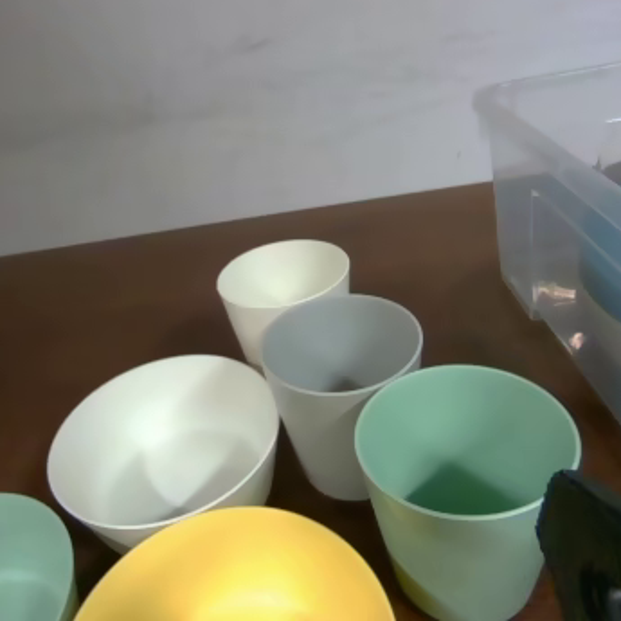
Q: How far away from the fingertips is the yellow bowl at x=249, y=564? Give it in millimeters. Format: JSON
A: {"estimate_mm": 169}
Q: How far away from the fingertips is the white bowl at x=161, y=458? Give it in millimeters. Format: JSON
A: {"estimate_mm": 265}
Q: How far away from the fingertips is the mint cup at x=465, y=432? Give it in millimeters. Format: JSON
A: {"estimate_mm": 183}
